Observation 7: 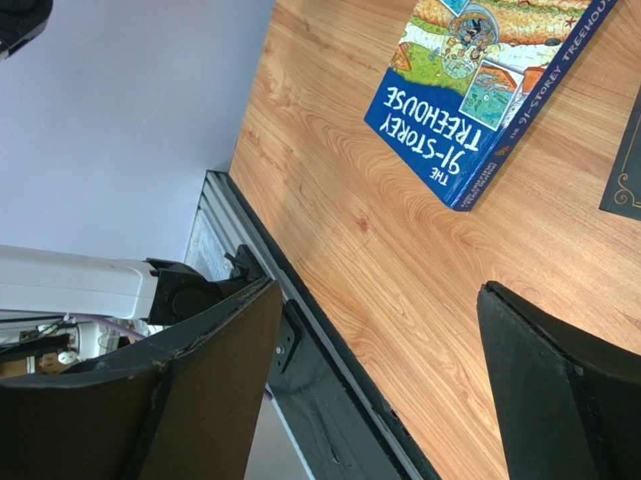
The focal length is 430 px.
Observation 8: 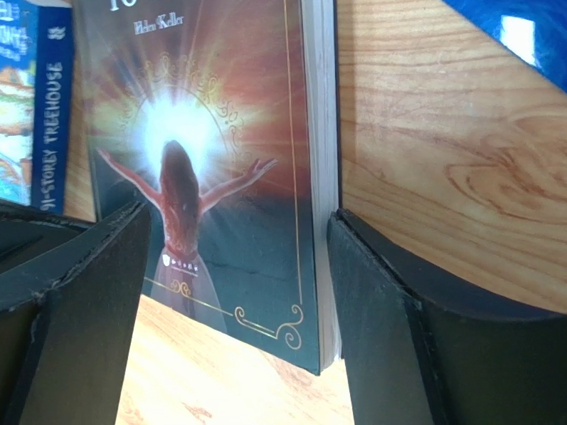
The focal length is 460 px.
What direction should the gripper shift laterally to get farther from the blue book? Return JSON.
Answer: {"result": "right"}
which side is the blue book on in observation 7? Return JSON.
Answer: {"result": "right"}
